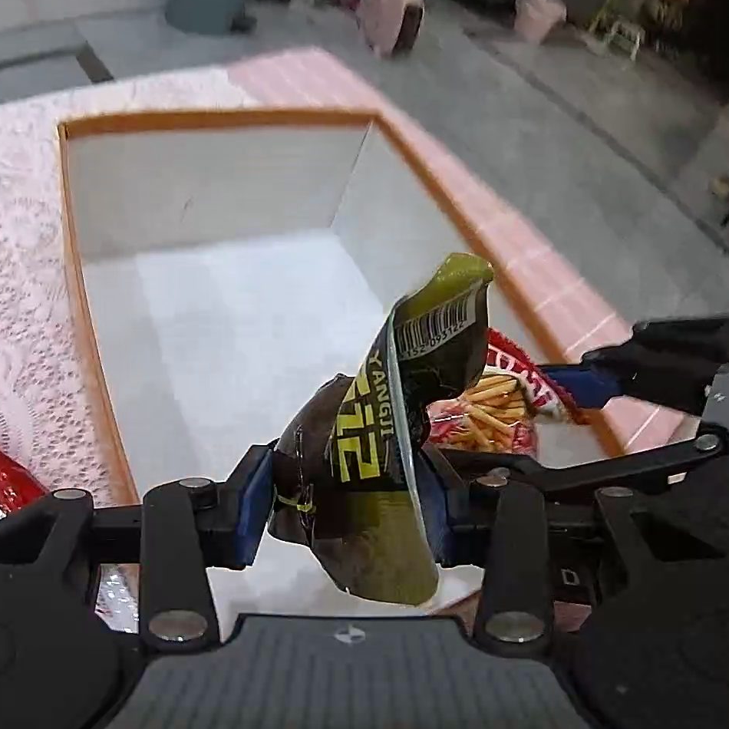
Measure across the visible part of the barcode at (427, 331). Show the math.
True size ≈ 1.8 cm
Edges: (396, 347), (474, 309)
Size in pixels = √((474 − 396)² + (347 − 309)²) = 87 px
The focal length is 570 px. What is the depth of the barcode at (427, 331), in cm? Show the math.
Depth = focal length × true size ÷ size in pixels = 570 × 1.8 ÷ 87 = 11.8 cm
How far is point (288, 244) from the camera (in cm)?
41.4
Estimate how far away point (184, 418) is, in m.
0.306
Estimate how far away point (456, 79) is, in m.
1.740
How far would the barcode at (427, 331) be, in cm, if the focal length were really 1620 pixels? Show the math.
Depth = focal length × true size ÷ size in pixels = 1620 × 1.8 ÷ 87 = 33.5 cm
